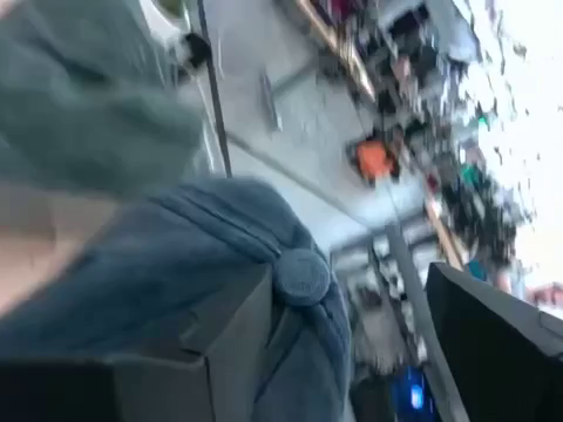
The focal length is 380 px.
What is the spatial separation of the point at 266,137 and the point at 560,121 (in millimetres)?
2996

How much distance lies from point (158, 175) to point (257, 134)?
2.486 meters

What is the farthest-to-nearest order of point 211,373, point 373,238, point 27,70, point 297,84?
1. point 297,84
2. point 373,238
3. point 27,70
4. point 211,373

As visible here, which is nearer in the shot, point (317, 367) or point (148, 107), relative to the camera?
point (317, 367)

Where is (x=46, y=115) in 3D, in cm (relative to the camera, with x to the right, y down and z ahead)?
(-14.5, -5.9, 24.5)

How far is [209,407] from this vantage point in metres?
0.062

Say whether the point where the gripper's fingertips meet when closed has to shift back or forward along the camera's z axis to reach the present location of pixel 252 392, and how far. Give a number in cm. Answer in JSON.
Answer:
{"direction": "back", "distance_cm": 2.2}

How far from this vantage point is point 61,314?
4.21 inches

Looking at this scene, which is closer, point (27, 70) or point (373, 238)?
point (27, 70)

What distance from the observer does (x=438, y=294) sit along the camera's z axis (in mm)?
93

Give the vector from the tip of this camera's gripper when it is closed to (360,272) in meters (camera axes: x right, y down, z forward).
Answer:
(0.585, 0.449, 2.733)

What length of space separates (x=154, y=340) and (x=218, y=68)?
110.78 inches

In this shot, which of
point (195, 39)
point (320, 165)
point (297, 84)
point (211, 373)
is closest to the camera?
point (211, 373)

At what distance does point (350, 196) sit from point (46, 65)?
3583mm

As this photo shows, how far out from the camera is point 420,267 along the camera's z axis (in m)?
2.576

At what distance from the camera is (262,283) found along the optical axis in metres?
0.091

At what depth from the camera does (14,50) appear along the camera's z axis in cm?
25.1

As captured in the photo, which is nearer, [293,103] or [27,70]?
[27,70]

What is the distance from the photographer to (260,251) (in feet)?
0.369

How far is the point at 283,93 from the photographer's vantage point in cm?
303.3

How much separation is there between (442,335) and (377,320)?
2.757 m

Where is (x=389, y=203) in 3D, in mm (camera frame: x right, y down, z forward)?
(1387, -96, 4748)

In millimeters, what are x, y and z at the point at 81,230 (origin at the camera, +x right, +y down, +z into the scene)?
(-168, 16, 332)

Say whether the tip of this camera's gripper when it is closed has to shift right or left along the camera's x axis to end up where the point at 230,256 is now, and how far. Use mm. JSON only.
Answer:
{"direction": "left", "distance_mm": 34}

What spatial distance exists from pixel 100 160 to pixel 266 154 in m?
2.460

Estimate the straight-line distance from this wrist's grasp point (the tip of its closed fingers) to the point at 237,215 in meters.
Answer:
0.038

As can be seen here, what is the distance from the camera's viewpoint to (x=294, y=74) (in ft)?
9.915
